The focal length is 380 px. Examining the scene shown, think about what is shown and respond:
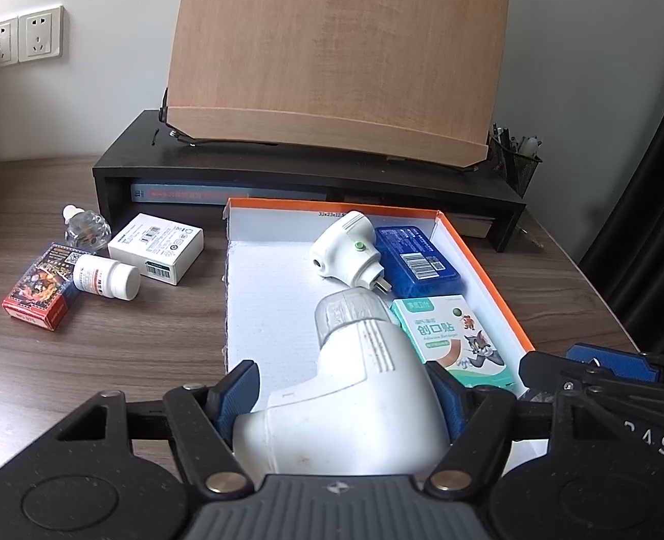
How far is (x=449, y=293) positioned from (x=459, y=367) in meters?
0.101

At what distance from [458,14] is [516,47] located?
0.198m

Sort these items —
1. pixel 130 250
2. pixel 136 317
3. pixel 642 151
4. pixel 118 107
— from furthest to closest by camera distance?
1. pixel 642 151
2. pixel 118 107
3. pixel 130 250
4. pixel 136 317

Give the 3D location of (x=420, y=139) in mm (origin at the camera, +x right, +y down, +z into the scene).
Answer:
(102, -151, 416)

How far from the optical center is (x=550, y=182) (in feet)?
2.183

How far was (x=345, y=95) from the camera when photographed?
39.4cm

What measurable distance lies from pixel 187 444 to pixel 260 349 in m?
0.216

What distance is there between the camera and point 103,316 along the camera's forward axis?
0.910ft

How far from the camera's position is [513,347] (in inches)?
11.17

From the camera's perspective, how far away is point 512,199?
0.424 metres

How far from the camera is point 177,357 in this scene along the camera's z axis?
26.5 cm

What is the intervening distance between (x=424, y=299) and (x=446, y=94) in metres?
0.260

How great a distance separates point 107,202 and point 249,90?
0.189m

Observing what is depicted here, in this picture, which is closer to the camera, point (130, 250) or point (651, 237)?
point (130, 250)

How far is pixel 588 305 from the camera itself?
414 millimetres

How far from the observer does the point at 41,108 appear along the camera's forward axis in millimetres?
431

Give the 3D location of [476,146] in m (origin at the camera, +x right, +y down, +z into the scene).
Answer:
(0.177, -0.153, 0.430)

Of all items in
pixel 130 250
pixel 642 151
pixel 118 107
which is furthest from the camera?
pixel 642 151

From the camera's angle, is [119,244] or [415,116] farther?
[415,116]

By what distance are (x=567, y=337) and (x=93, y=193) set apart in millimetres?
593

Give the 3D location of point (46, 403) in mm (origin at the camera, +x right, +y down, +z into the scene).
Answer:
(-204, 92, 204)

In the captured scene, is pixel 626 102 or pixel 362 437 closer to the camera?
pixel 362 437

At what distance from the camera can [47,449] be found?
5.7 cm
